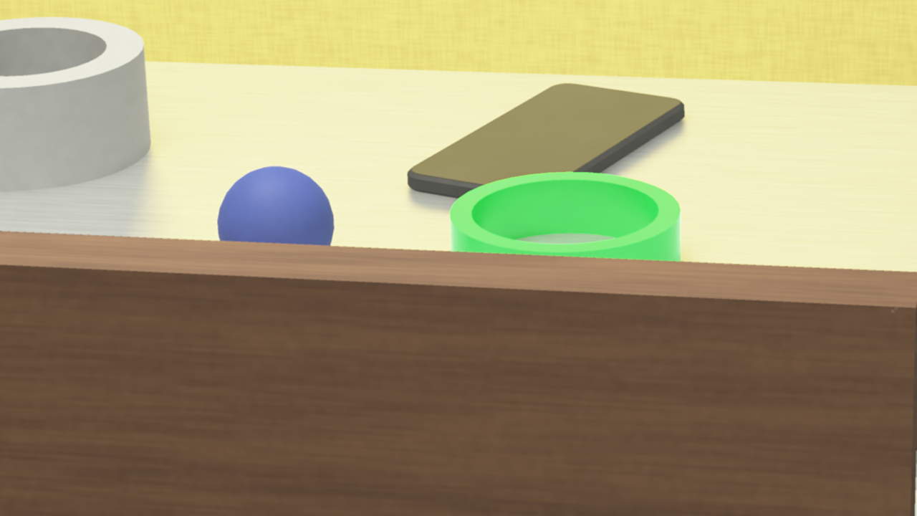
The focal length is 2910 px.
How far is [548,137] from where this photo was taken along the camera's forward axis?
4.312 ft

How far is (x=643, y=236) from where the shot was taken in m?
1.149

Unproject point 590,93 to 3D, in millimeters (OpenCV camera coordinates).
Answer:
(62, -77, 1373)

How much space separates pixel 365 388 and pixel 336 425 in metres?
0.011

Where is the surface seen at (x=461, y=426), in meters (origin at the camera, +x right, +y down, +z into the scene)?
(0.001, 0.036, 0.621)

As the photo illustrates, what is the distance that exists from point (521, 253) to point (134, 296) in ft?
1.714

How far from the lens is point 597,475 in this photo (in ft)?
2.030

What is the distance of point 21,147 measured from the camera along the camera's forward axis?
4.226ft

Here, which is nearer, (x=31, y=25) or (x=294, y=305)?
(x=294, y=305)

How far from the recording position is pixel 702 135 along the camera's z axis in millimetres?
1336

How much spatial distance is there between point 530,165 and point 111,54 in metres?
0.200

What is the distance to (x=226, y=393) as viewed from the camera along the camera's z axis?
2.067 feet

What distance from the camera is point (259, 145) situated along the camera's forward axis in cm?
134.4

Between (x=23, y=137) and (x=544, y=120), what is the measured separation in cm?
23.7

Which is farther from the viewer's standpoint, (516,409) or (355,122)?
(355,122)

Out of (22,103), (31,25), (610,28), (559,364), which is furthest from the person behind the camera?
(610,28)

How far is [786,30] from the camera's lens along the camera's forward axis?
5.433 feet

